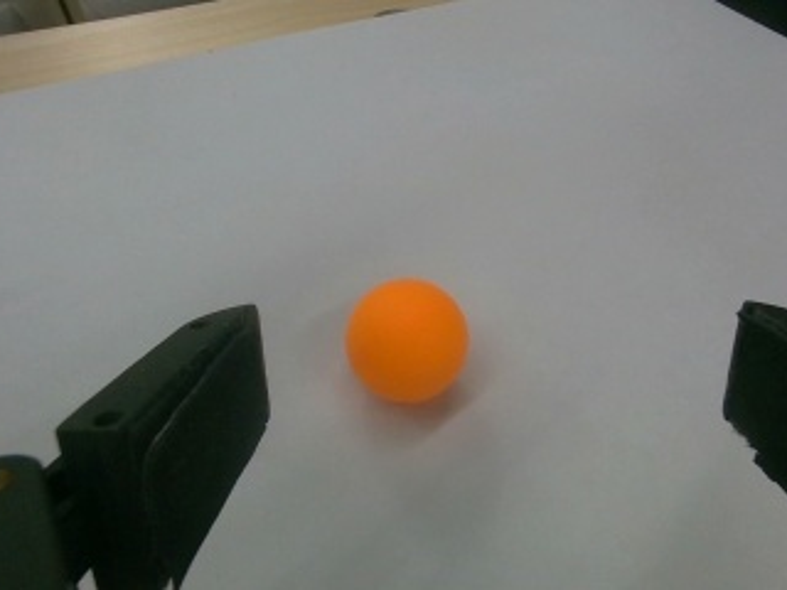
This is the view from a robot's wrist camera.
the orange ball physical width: 38 mm
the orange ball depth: 161 mm
